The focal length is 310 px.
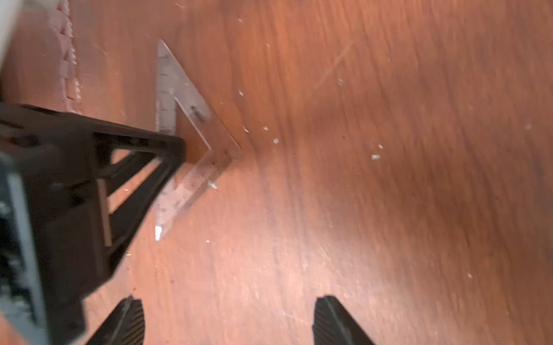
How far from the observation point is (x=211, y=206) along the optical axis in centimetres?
17.0

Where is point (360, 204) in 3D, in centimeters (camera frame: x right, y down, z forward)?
(3.3, 1.2, 13.6)

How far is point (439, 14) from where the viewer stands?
0.12 m

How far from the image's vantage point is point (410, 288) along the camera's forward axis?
0.13 metres

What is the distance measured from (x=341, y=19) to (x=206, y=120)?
0.08 meters

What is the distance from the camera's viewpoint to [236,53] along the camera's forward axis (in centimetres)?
15.1

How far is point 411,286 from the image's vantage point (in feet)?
0.44

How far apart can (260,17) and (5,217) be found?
127mm

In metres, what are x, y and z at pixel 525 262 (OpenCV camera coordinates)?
(0.080, 0.026, 0.117)

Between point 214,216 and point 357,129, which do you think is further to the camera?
point 214,216

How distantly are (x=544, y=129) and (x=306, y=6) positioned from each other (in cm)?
9.2

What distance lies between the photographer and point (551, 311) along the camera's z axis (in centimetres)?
11.6

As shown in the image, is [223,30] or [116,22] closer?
[223,30]

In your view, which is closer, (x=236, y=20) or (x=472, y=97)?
(x=472, y=97)

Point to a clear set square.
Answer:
(164, 95)

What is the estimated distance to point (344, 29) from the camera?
12.8 cm

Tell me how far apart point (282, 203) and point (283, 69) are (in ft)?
0.19

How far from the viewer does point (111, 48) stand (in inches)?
7.54
